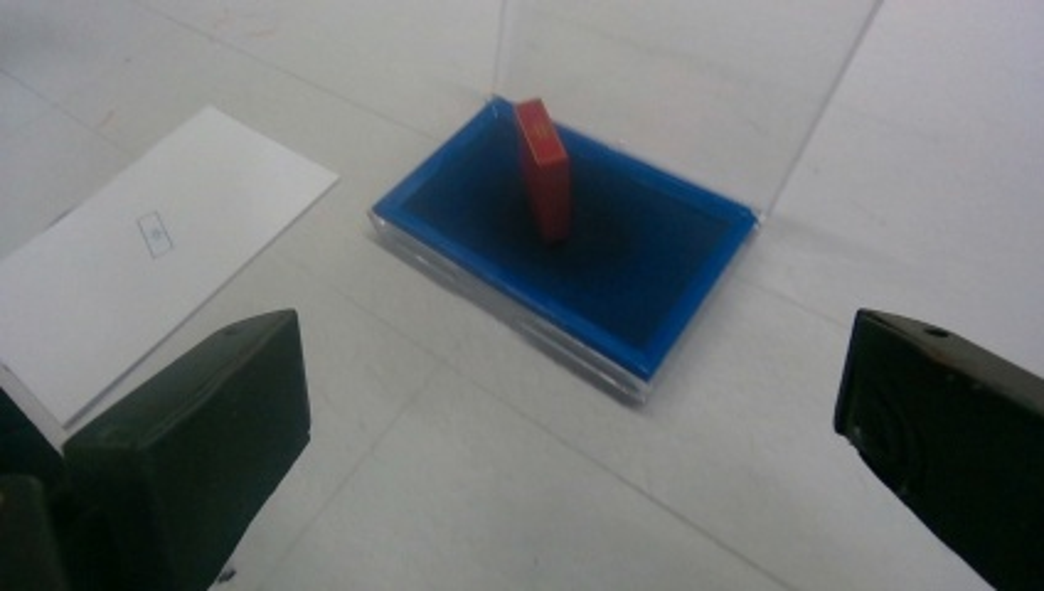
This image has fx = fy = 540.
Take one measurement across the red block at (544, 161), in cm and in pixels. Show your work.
Actual size ≈ 5.1 cm
Endpoints: (532, 99), (560, 239)
Size in the image = √((560 − 532)² + (239 − 99)²) = 143 px
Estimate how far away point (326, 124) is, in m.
0.282
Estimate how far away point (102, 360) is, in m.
0.215
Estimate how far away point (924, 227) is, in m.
0.215
